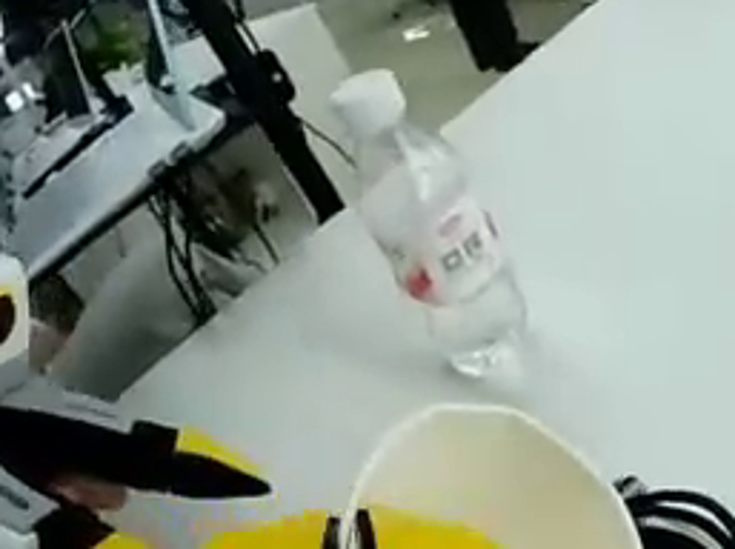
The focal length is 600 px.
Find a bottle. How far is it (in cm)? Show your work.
Location: (433, 230)
Edge pixels: (382, 248), (474, 195)
Apparent size = sqrt((474 - 382)**2 + (248 - 195)**2) = 106 px
Physical size ~ 5.0 cm
Depth = focal length * physical size / apparent size = 600 * 5.0 / 106 = 28.3 cm
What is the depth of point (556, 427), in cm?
27.6
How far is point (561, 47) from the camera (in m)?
0.647
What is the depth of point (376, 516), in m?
0.107
